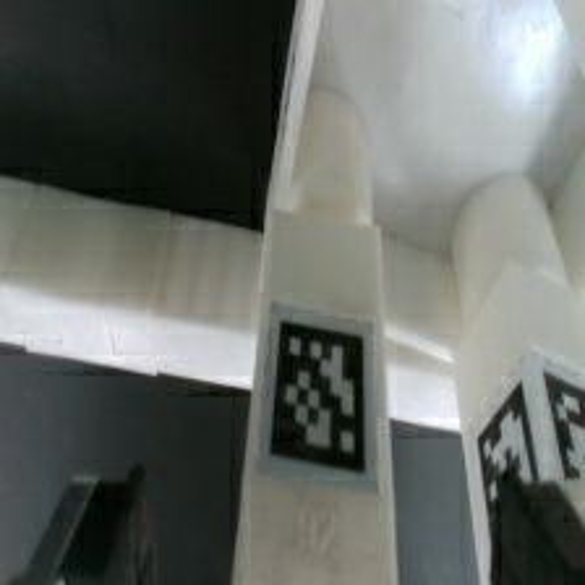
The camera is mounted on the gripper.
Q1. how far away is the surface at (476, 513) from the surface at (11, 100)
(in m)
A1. The vector from the surface at (11, 100) to the surface at (476, 513) has a length of 0.182 metres.

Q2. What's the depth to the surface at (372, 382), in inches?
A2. The surface at (372, 382) has a depth from the camera of 4.1 inches.

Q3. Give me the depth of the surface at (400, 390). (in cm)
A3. The surface at (400, 390) is at a depth of 16.2 centimetres.

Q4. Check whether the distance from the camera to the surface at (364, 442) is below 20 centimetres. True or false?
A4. true

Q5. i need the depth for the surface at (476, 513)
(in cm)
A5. The surface at (476, 513) appears at a camera distance of 13.6 centimetres.

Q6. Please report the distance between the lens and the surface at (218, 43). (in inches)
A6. The depth of the surface at (218, 43) is 5.3 inches.

